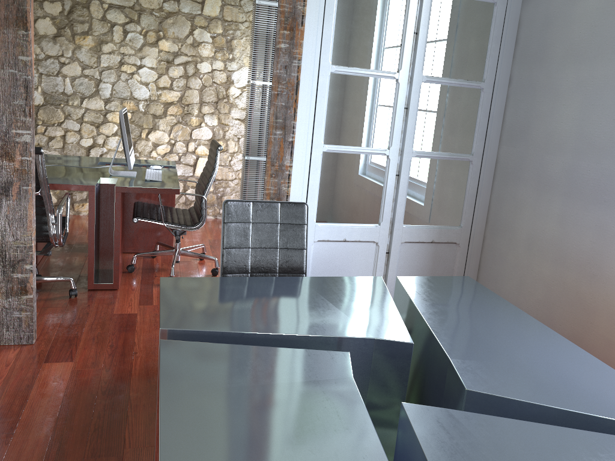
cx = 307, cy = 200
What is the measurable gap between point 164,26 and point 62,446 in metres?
4.26

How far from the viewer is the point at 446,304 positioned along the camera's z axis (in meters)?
2.18

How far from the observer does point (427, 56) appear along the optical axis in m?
3.01

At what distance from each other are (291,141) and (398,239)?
2.95 ft

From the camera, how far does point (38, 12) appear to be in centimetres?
503

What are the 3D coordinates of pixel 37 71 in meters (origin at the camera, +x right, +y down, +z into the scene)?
(-2.61, -1.25, 5.14)

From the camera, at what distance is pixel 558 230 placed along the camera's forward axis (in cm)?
274

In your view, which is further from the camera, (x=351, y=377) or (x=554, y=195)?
(x=554, y=195)

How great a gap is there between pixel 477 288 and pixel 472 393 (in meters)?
0.94

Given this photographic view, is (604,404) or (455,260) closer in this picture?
(604,404)

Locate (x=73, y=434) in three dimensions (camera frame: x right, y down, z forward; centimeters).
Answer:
(-96, 96, 218)

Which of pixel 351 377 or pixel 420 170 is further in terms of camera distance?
pixel 420 170

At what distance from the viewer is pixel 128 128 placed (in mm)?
4047

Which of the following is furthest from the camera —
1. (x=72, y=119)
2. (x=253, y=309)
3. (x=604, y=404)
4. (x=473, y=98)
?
(x=72, y=119)

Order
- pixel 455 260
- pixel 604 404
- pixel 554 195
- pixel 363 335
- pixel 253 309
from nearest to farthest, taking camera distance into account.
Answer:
pixel 604 404 → pixel 363 335 → pixel 253 309 → pixel 554 195 → pixel 455 260

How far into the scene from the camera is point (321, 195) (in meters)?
3.03

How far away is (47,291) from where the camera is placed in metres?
3.55

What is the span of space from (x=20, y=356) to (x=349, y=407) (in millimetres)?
2091

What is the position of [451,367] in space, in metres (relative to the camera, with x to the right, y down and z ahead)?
(0.46, 0.53, 1.69)

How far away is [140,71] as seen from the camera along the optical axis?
212 inches

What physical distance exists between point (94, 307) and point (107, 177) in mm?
946

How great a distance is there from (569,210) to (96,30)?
455 cm

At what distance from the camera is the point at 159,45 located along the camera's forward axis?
5.36 meters
